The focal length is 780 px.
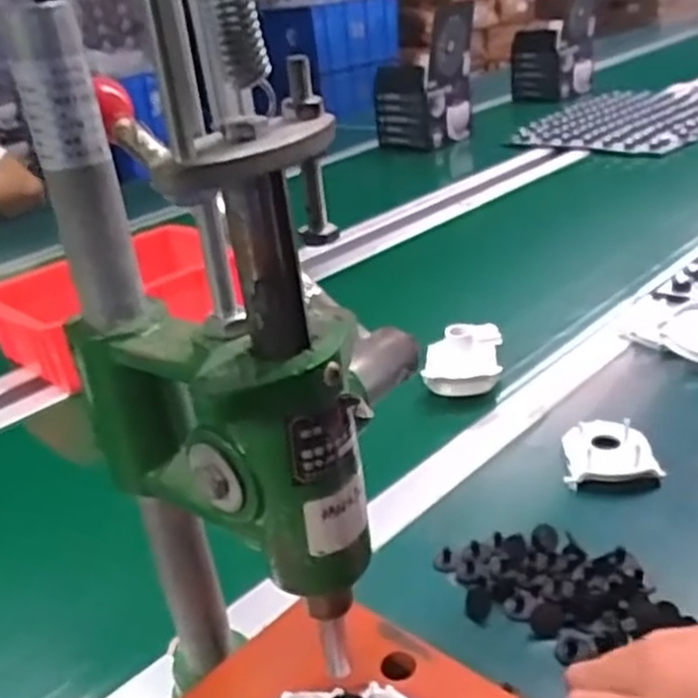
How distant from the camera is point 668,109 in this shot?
1600mm

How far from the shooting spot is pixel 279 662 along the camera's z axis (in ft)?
1.293

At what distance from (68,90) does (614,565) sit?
42.9 cm

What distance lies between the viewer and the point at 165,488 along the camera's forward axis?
352 millimetres

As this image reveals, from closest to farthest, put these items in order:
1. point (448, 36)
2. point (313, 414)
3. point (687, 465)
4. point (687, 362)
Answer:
point (313, 414), point (687, 465), point (687, 362), point (448, 36)

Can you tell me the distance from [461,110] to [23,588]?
1334mm

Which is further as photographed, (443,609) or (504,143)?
(504,143)

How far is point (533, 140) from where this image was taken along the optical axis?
5.163 ft

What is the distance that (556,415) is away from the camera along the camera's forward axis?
683 mm

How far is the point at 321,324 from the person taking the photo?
28.8 cm

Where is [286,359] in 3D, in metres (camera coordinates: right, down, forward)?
(-0.022, 0.004, 0.270)

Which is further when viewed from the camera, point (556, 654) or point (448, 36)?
point (448, 36)

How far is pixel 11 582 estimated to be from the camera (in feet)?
2.554

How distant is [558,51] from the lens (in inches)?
74.65

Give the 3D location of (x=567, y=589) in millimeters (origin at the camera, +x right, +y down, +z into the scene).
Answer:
(139, 152, 497)

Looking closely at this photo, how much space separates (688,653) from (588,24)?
182.0 cm

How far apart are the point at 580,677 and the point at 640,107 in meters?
1.487

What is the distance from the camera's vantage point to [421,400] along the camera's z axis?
740 mm

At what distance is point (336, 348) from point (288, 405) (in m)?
0.027

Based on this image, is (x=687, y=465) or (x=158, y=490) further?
(x=687, y=465)

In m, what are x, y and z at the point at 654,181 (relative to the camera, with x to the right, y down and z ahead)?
(0.568, -0.311, 1.450)

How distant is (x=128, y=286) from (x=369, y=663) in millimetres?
219

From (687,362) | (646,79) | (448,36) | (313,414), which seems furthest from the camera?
(646,79)
